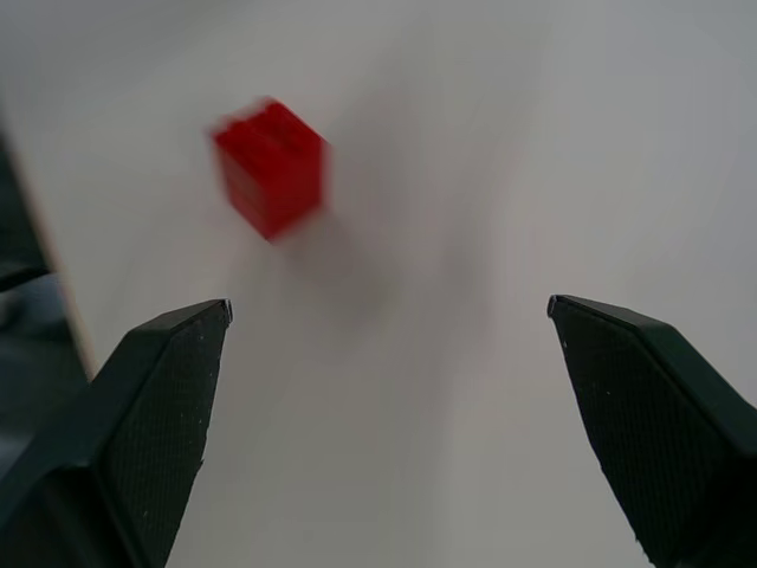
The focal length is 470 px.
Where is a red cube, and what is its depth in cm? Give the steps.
Location: (272, 156)
Opposite edges: (240, 117), (306, 214)
Size in pixels = √((306 - 240)² + (214 - 117)²) = 117 px
Physical size ≈ 4.6 cm
Distance from the camera = focal length × physical size / size in pixels = 470 × 4.6 / 117 = 18.5 cm
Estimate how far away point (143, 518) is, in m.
0.062
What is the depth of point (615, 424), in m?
0.077
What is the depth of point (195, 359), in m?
0.083
